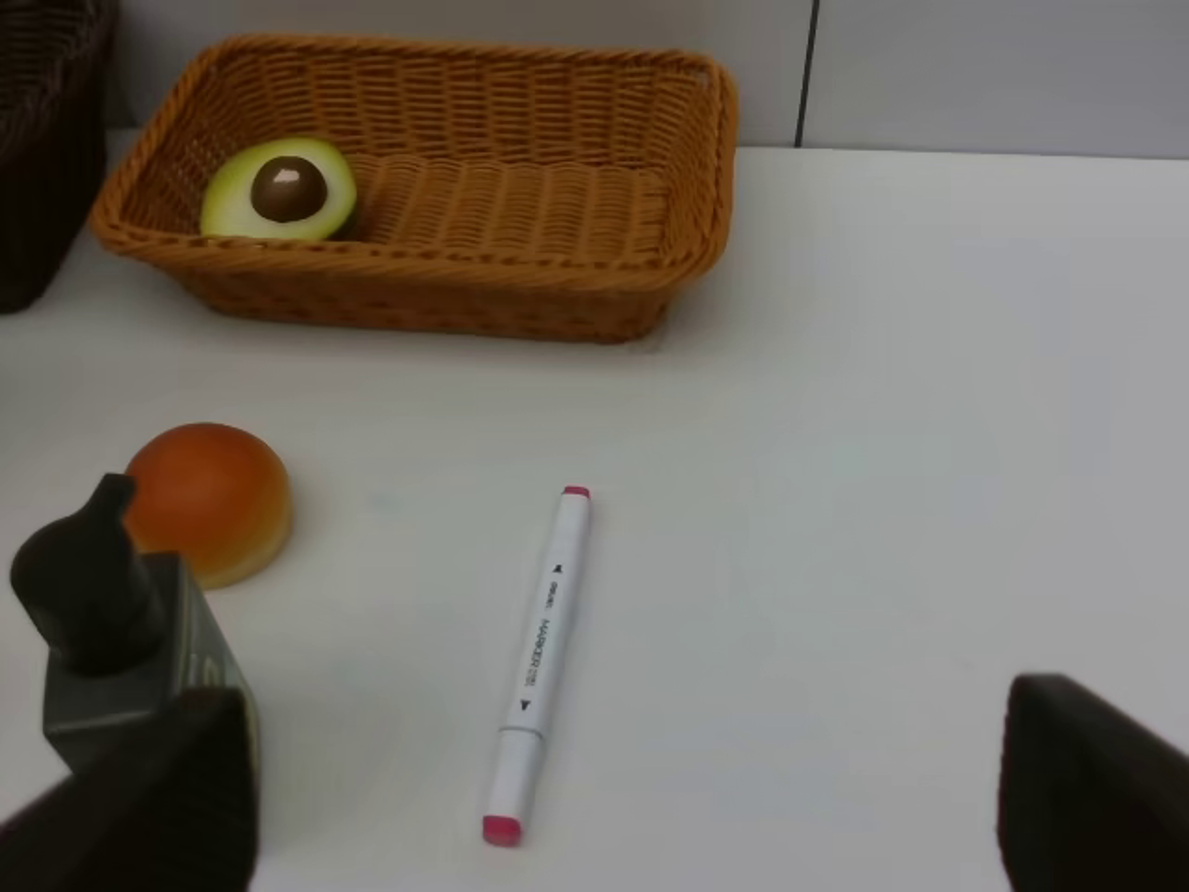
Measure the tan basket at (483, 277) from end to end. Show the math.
True size ≈ 29.9 cm
Edges: (108, 173), (732, 201)
Apparent size = √((732 - 108)² + (201 - 173)²) = 625 px
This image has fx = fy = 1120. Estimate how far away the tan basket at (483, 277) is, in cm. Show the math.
Depth = focal length × true size / apparent size = 1120 × 29.9 / 625 = 53.6 cm
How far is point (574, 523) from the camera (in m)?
0.47
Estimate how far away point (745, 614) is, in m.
0.45
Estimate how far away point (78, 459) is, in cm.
51.2
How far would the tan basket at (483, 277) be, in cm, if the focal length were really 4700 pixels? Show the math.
Depth = focal length × true size / apparent size = 4700 × 29.9 / 625 = 224.8 cm
